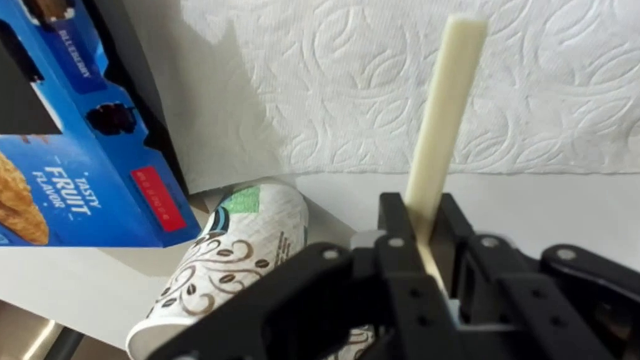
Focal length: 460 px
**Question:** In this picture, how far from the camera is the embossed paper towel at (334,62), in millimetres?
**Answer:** Maybe 232 millimeters.

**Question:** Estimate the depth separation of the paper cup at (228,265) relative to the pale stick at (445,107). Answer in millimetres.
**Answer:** That's about 100 millimeters.

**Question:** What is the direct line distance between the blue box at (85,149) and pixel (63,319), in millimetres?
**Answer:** The distance is about 320 millimeters.

